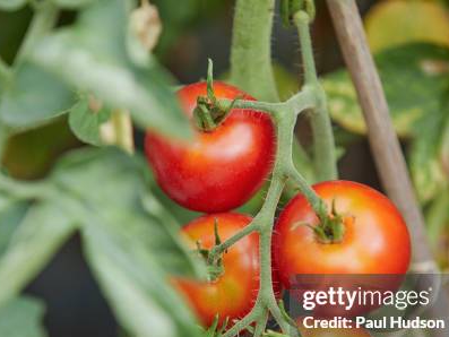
Input: So how far away from us is the tomato cluster @ (236, 283) in this picture? Round it. Answer in a sentence.
Output: Its depth is about 27 in.
Input: Find the real distance, not the image one, between the tomato calyx @ (210, 106) and the tomato cluster @ (236, 283). Round it. Tell me briefly.
Output: Straight line: 3 in.
